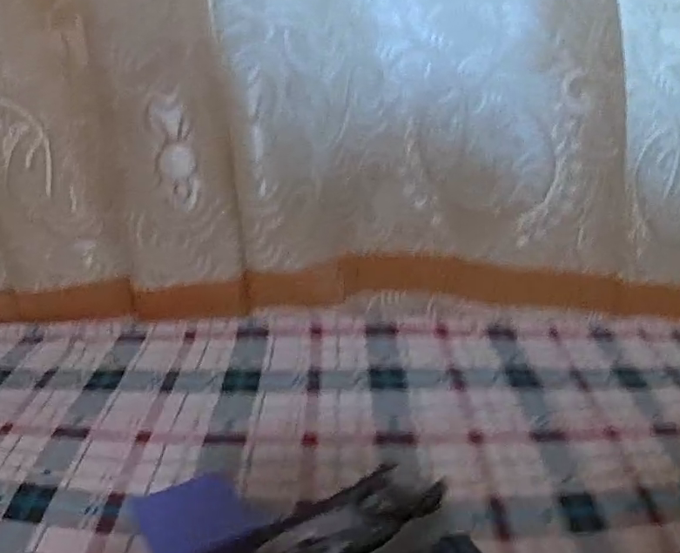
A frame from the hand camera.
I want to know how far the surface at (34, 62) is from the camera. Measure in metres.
about 0.287 metres
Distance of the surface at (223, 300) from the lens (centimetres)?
about 35.9 centimetres
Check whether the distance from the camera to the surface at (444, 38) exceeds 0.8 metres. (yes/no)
no
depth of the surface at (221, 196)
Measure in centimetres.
about 33.6 centimetres
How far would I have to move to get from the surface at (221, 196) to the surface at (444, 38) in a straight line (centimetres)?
about 18.5 centimetres
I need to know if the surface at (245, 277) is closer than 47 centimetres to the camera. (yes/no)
yes
